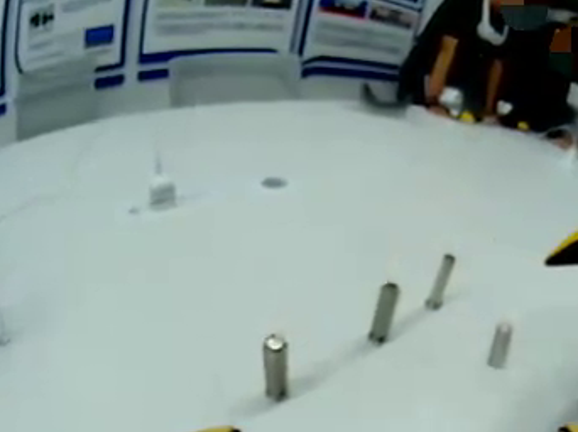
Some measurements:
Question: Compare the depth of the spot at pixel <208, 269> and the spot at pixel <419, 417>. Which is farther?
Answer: the spot at pixel <208, 269>

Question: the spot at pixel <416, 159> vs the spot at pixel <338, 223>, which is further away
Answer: the spot at pixel <416, 159>

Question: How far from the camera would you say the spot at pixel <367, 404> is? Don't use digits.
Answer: two hundred twenty-two millimetres

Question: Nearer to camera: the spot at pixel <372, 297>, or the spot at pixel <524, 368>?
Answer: the spot at pixel <524, 368>

